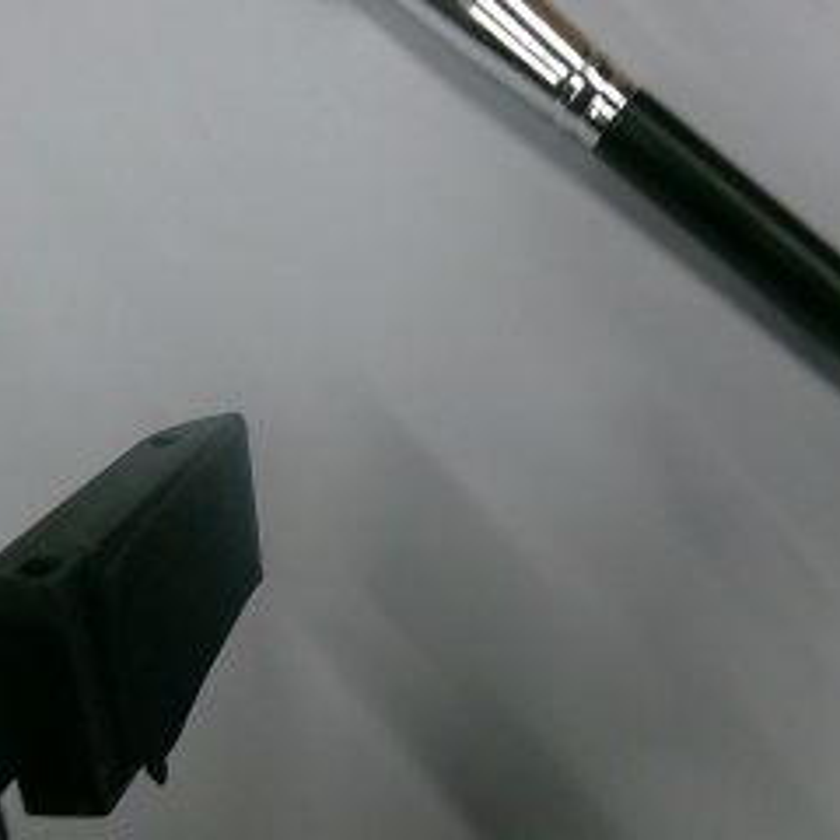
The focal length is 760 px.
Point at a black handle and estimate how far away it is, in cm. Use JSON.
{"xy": [656, 152], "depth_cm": 11.4}
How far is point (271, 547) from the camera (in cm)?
12.6
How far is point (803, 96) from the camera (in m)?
0.128
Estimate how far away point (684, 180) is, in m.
0.115
